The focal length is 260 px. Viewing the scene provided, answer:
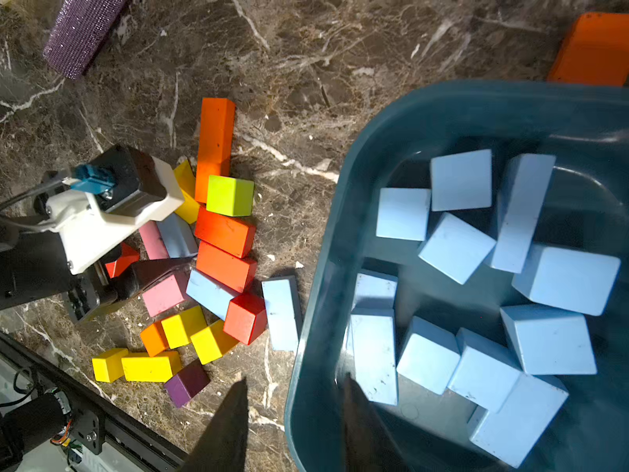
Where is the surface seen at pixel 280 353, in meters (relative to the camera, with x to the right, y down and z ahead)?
(-0.034, 0.107, 0.253)

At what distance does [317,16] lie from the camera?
212 millimetres

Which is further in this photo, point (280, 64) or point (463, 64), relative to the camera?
point (280, 64)

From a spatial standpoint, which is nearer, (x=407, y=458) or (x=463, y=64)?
(x=463, y=64)

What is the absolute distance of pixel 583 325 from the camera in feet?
0.499

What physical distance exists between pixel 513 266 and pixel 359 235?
3.62 inches

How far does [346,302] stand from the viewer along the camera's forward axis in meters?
0.217

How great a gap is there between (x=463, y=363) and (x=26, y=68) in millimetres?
614

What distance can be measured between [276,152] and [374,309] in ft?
0.483

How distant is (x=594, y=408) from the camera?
158 mm

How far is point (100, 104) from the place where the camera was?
0.304m

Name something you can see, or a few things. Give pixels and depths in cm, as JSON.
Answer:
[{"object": "blue building blocks", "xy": [459, 180], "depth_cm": 16.4}, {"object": "tray", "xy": [324, 245], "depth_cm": 15.8}]

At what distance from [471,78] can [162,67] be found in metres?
0.282

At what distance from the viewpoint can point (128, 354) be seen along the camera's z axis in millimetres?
323

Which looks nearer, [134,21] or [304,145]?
[304,145]

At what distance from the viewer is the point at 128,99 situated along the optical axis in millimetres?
288

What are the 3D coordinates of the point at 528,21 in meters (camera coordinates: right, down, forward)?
(0.127, -0.120, 0.174)

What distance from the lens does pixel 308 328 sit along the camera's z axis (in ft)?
0.551
